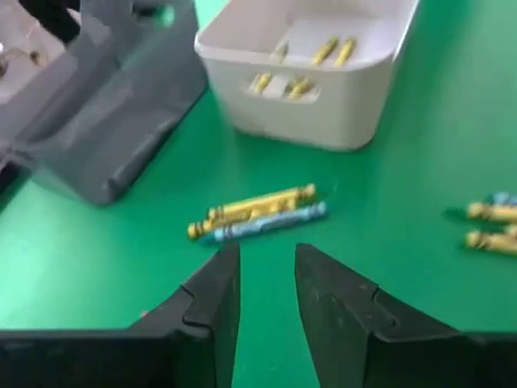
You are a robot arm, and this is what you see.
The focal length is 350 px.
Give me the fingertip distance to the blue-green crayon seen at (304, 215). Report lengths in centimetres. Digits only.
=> 13
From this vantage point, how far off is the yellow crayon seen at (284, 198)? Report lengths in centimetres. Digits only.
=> 24
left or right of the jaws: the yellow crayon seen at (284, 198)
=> right
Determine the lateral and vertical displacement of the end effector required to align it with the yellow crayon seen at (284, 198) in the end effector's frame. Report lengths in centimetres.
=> right by 2; down by 3
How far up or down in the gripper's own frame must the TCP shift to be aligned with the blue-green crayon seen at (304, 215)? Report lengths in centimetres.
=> down by 4
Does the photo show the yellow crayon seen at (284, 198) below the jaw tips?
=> no
